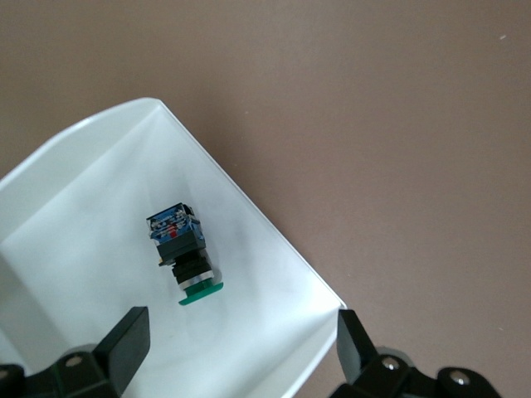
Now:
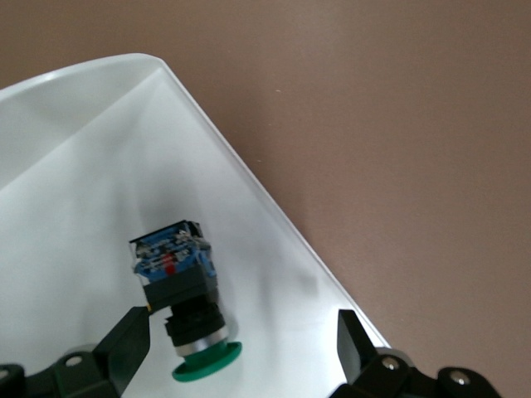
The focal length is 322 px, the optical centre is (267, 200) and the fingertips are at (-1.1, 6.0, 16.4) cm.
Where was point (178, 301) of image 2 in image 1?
[179, 254]
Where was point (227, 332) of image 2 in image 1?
[212, 274]
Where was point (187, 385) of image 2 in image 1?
[186, 307]
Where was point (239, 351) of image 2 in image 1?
[221, 286]
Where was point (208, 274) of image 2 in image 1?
[198, 237]
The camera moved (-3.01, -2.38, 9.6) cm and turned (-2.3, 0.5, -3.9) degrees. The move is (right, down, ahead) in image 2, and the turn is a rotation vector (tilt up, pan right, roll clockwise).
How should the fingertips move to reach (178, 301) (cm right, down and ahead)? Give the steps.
Match in image 1: (179, 254)
Lens distortion: small
Corrected for the turn = (179, 254) rotated by (2.3, -0.5, 3.9) degrees = (173, 235)
Disparity in y = 235 − 301 = -66 px
Pixels from centre = 235 − 200 = 35 px
Depth = (focal length × move down − pixels from centre × move ahead) ÷ disparity = (322 × (-2.38) − 35 × 9.6) ÷ (-66) = (-766.36 − 336) ÷ (-66) = -1102.36 ÷ (-66) = 16.7 cm
Right of the camera = (x − centre x) × depth ÷ focal length = (178 − 267) × 16.7 ÷ 322 = -4.6 cm
Down from the camera = (y − centre y) × depth ÷ focal length = (301 − 200) × 16.7 ÷ 322 = 5.2 cm
From the fingertips = (right, down, depth) − fingertips = (-4.6, 5.2, 16.7) − (-1.1, 6.0, 16.4) = (-3.5, -0.8, 0.3) cm
Would closing now pinch that exact spot? maybe
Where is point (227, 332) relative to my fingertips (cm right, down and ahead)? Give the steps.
Match in image 1: (212, 274)
Lens distortion: small
Corrected for the turn = (212, 274) rotated by (2.3, -0.5, 3.9) degrees = (205, 257)
Disparity in y = 257 − 332 = -75 px
Pixels from centre = 257 − 200 = 57 px
Depth = (focal length × move down − pixels from centre × move ahead) ÷ disparity = (322 × (-2.38) − 57 × 9.6) ÷ (-75) = (-766.36 − 547.2) ÷ (-75) = -1313.56 ÷ (-75) = 17.5 cm
Right of the camera = (x − centre x) × depth ÷ focal length = (227 − 267) × 17.5 ÷ 322 = -2.2 cm
Down from the camera = (y − centre y) × depth ÷ focal length = (332 − 200) × 17.5 ÷ 322 = 7.2 cm
From the fingertips = (right, down, depth) − fingertips = (-2.2, 7.2, 17.5) − (-1.1, 6.0, 16.4) = (-1.1, 1.2, 1.1) cm
Would closing now pinch that exact spot? maybe
